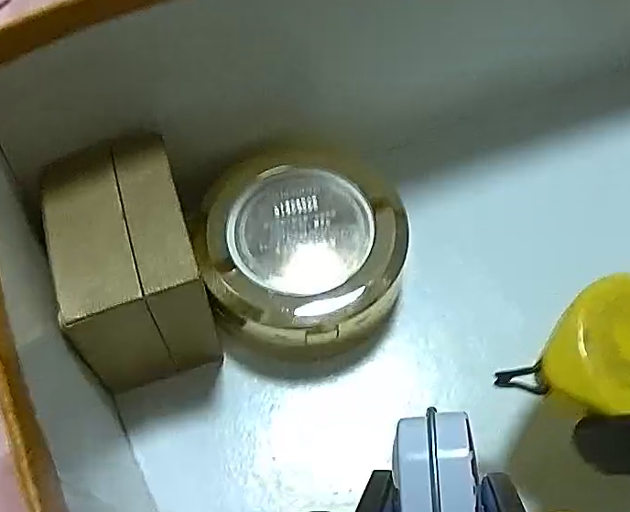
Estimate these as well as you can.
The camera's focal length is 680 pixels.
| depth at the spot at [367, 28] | 22.8 cm |
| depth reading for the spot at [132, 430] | 22.9 cm |
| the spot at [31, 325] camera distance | 16.0 cm |
